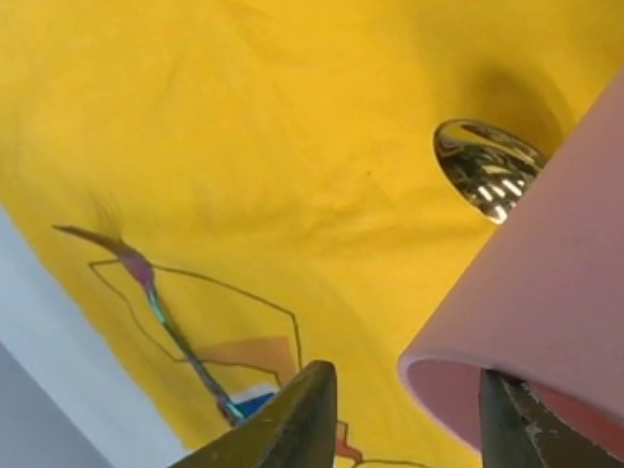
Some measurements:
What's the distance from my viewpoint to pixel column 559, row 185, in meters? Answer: 0.154 m
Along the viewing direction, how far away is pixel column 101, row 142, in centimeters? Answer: 41.9 cm
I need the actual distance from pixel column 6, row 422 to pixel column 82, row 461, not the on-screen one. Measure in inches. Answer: 3.8 in
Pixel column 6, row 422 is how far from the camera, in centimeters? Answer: 80.3 cm
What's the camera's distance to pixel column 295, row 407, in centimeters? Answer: 11.1 cm
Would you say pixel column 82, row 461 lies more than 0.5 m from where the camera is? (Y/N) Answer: Y
